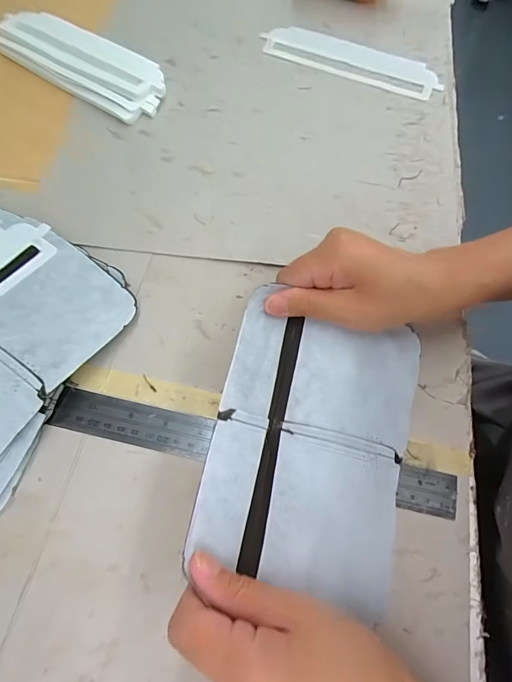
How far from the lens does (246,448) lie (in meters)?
0.235

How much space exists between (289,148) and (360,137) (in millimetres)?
69

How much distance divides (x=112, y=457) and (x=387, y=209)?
297 millimetres

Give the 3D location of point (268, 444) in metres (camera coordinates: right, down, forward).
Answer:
(0.008, 0.063, 0.239)

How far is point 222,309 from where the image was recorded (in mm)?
313

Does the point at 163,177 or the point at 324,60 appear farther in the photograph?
the point at 324,60

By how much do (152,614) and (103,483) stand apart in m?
0.085

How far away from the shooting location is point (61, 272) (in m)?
0.302

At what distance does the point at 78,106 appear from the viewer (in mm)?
385

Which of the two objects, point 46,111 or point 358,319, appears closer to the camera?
point 358,319

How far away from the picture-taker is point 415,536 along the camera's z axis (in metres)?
0.251

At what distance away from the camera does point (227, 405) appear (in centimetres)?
23.9

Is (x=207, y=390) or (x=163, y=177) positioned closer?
(x=207, y=390)

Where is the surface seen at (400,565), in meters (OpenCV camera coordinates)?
(0.091, 0.143, 0.243)

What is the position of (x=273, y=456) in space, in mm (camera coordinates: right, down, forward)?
(11, 70, 235)

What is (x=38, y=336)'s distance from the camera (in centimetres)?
27.5

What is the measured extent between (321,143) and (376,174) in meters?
0.060

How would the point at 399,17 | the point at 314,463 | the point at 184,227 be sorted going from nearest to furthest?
the point at 314,463 → the point at 184,227 → the point at 399,17

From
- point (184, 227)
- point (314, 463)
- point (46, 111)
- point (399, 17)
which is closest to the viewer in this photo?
point (314, 463)

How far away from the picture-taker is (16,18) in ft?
1.340

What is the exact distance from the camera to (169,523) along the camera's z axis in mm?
252

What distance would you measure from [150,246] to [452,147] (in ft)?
0.962

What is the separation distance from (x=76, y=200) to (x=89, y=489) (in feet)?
0.782
